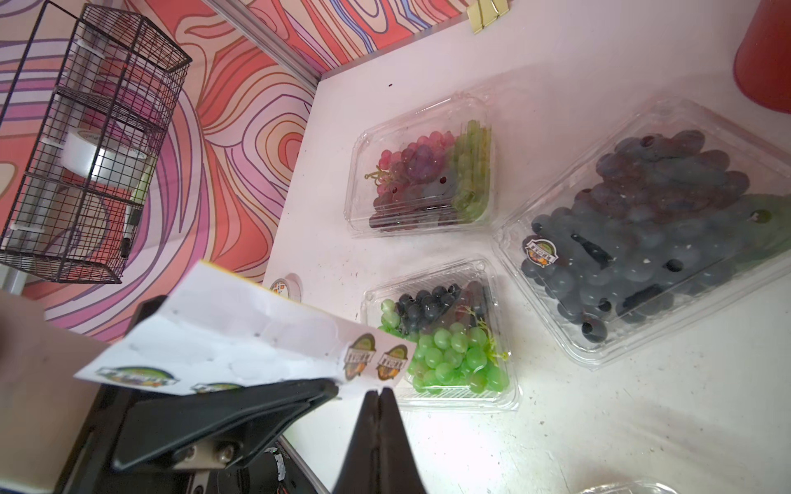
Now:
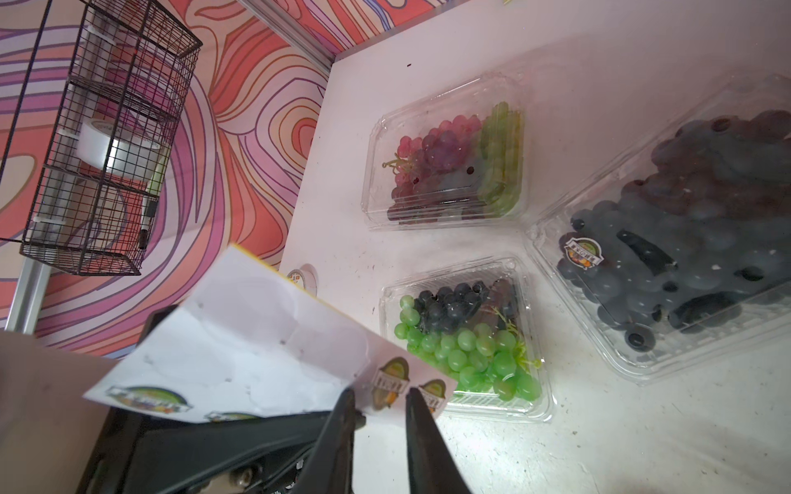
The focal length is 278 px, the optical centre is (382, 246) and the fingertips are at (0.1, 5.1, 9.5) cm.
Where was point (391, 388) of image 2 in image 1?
[360, 360]
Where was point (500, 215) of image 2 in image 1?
[471, 221]
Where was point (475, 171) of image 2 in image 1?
[447, 181]
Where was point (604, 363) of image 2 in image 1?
[563, 353]
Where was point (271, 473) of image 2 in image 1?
[252, 448]
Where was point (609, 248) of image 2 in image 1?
[562, 247]
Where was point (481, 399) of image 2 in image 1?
[456, 393]
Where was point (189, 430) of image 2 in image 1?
[175, 401]
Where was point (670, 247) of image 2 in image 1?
[611, 246]
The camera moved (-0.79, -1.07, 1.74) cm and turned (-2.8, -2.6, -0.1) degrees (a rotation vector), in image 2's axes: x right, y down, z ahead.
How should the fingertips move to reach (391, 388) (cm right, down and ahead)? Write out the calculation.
In image 1: (360, 360)
Lens distortion: small
Corrected for the turn = (360, 360) rotated by (2.8, 2.6, 0.1) degrees = (373, 344)
Parallax in y = 344 - 388 = -44 px
Pixels from centre = 344 - 246 = 98 px
Depth = (focal length × move down - pixels from centre × move ahead) / parallax = (278 × (-1.07) - 98 × 1.74) / (-44) = (-297.46 - 170.52) / (-44) = -467.98 / (-44) = 10.6 cm
Right of the camera ≈ 0.3 cm
Down from the camera ≈ 5.1 cm
From the fingertips = (right, down, depth) - fingertips = (0.3, 5.1, 10.6) - (0.1, 5.1, 9.5) = (0.2, 0.0, 1.1) cm
Would the fingertips close on that exact spot? maybe
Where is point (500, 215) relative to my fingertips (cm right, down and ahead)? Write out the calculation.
In image 1: (471, 221)
Lens distortion: small, but non-square pixels can throw off triangulation
Depth ≈ 28.7 cm
Right of the camera ≈ 12.3 cm
Down from the camera ≈ -3.0 cm
From the fingertips = (right, down, depth) - fingertips = (12.3, -3.0, 28.7) - (0.1, 5.1, 9.5) = (12.2, -8.1, 19.2) cm
Would the fingertips close on that exact spot? no
